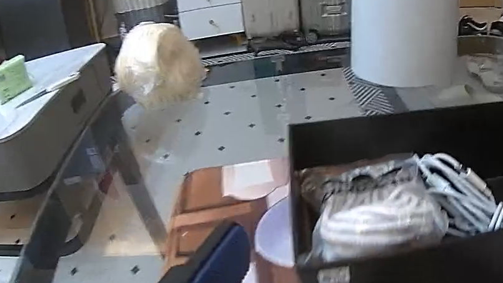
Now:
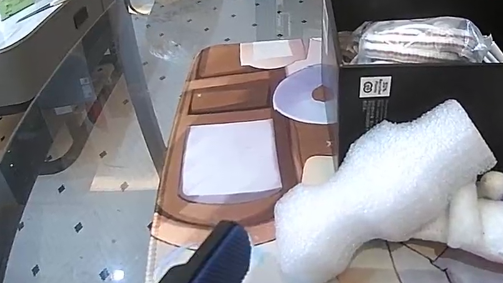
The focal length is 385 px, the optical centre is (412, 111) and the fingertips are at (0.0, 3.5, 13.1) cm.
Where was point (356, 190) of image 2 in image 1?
out of view
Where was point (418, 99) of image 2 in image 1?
[381, 278]
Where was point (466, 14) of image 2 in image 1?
[439, 143]
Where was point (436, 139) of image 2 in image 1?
out of view
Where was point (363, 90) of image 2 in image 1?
[322, 282]
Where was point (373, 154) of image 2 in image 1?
out of view
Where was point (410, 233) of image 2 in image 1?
out of view
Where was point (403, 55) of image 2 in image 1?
[359, 244]
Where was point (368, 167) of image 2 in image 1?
out of view
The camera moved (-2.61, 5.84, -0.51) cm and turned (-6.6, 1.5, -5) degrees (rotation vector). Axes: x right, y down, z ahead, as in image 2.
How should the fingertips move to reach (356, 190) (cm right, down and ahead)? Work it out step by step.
Match in image 1: out of view, so can't triangulate
Depth by eye ≈ 13.9 cm
Right of the camera = (x - centre x) × depth / focal length = (356 - 412) × 13.9 / 385 = -2.0 cm
Down from the camera = (y - centre y) × depth / focal length = (190 - 111) × 13.9 / 385 = 2.9 cm
From the fingertips = (right, down, depth) - fingertips = (-2.0, 2.9, 13.9) - (0.0, 3.5, 13.1) = (-2.0, -0.6, 0.8) cm
Between the fingers? maybe
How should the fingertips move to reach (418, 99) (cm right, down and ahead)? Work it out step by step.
Match in image 1: (381, 278)
Lens distortion: too large to triangulate
Depth by eye ≈ 16.7 cm
Right of the camera = (x - centre x) × depth / focal length = (418 - 412) × 16.7 / 385 = 0.3 cm
Down from the camera = (y - centre y) × depth / focal length = (99 - 111) × 16.7 / 385 = -0.5 cm
From the fingertips = (right, down, depth) - fingertips = (0.3, -0.5, 16.7) - (0.0, 3.5, 13.1) = (0.3, -4.0, 3.6) cm
Between the fingers? no
